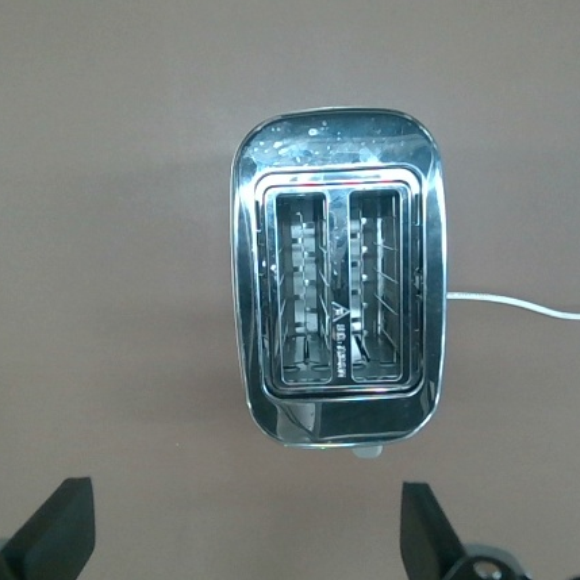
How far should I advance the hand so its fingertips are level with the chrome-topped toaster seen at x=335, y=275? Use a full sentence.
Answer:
The approach-axis offset between the TCP and the chrome-topped toaster seen at x=335, y=275 is 0.223 m.
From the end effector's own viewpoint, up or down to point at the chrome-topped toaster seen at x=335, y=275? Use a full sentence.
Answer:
Seen from the hand camera, aiming at the chrome-topped toaster seen at x=335, y=275 calls for a shift up.
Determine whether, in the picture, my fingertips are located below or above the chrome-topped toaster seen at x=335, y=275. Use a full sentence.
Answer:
The fingertips appear below the chrome-topped toaster seen at x=335, y=275 in the picture.
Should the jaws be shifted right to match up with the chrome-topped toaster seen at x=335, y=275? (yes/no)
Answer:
Yes.
